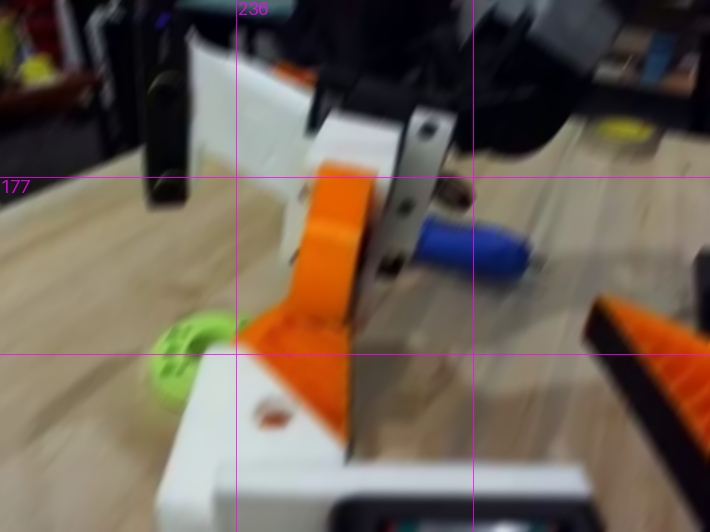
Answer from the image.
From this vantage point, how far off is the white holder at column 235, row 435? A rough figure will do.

139 mm

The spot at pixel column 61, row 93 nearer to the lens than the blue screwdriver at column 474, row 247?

Nope

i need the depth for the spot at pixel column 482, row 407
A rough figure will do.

376 mm

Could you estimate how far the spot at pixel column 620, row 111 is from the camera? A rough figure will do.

1930 mm

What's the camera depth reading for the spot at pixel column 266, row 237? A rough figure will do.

564 mm

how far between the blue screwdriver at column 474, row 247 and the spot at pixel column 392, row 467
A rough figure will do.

397 mm

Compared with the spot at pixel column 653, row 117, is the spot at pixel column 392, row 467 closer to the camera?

Yep

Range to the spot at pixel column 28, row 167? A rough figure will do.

2861 mm

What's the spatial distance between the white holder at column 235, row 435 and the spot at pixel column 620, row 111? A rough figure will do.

2119 mm

